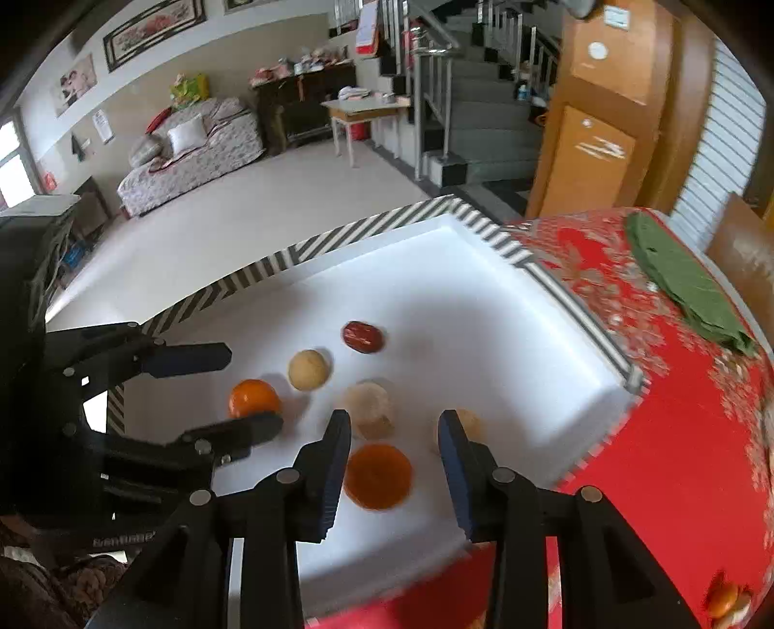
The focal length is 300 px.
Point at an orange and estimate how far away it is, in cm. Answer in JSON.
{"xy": [251, 396], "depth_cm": 15.2}
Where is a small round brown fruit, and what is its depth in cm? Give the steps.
Position in the image: (366, 339)
Endpoints: (342, 330), (383, 344)
Span in pixels = √((383 − 342)² + (344 − 330)²) = 43 px
Real span ≈ 2.8 cm
Distance from the camera = focal length × real span ÷ span in pixels = 300 × 2.8 ÷ 43 = 19.5 cm
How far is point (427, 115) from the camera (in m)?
1.57
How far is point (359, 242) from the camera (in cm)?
23.5
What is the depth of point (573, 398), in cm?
16.7
